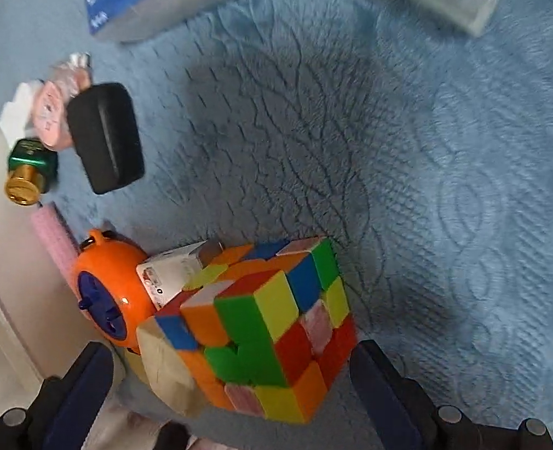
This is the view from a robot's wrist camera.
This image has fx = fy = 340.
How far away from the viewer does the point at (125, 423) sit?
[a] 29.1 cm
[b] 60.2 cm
b
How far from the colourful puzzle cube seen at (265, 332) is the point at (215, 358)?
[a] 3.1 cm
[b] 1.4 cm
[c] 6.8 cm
a
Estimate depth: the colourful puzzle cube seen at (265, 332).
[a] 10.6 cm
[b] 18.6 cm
a
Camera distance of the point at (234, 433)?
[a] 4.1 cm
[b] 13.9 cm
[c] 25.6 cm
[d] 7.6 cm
c
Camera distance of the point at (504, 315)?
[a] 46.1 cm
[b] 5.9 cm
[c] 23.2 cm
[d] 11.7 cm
d
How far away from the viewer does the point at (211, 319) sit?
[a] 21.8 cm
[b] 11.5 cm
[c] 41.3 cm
b
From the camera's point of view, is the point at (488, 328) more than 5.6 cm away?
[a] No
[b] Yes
b
